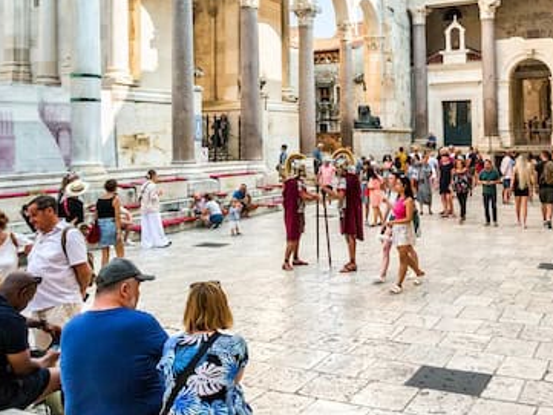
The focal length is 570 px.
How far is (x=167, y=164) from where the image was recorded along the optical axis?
60.8 ft

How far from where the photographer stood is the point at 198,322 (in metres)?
3.04

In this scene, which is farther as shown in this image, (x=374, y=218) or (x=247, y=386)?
(x=374, y=218)

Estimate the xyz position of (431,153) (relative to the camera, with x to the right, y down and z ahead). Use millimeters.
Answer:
(5110, -1761, 18238)

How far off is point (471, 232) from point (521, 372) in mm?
7541

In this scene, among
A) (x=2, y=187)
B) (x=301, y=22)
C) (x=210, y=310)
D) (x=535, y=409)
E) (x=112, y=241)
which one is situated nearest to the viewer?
(x=210, y=310)

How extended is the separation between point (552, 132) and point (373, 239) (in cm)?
1916

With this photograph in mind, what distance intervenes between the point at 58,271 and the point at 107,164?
12.2 metres

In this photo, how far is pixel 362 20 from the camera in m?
26.2

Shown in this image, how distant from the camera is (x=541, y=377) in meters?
4.39

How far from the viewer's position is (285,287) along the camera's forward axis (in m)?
8.15

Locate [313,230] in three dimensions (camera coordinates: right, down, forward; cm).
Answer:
(93, 53, 1377)

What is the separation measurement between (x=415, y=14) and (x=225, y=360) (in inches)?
1172

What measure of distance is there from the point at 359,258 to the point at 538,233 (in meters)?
4.03

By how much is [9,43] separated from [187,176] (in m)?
7.34

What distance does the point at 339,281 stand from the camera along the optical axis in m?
8.32

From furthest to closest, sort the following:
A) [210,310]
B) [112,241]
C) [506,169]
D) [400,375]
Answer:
[506,169] > [112,241] > [400,375] > [210,310]

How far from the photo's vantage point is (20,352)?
3936 mm

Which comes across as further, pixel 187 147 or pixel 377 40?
pixel 377 40

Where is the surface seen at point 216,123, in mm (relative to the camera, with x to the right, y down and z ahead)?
(-2201, -3358, 23324)

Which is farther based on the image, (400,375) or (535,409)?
(400,375)

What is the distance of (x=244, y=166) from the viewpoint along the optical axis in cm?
1916

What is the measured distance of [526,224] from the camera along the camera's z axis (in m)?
12.1
